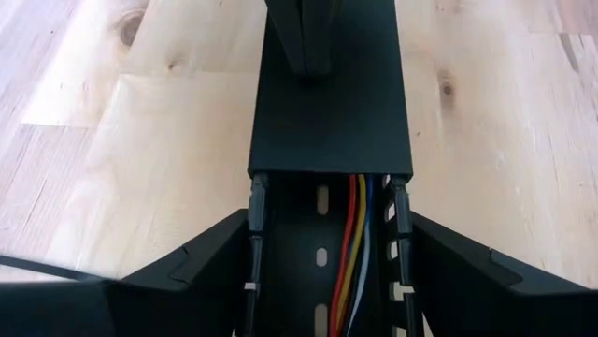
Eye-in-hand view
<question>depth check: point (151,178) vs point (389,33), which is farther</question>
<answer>Point (151,178).</answer>
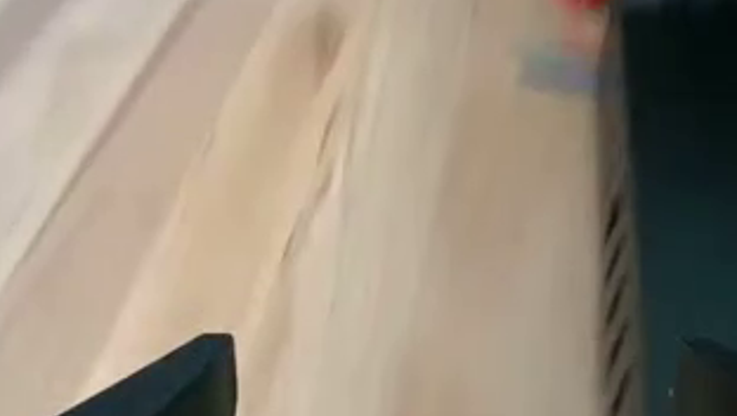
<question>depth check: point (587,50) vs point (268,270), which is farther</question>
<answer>Point (587,50).</answer>
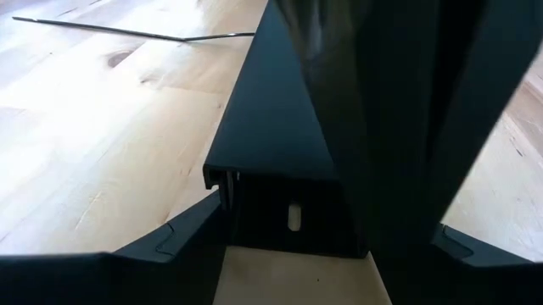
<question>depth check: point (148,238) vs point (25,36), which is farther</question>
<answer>Point (25,36).</answer>
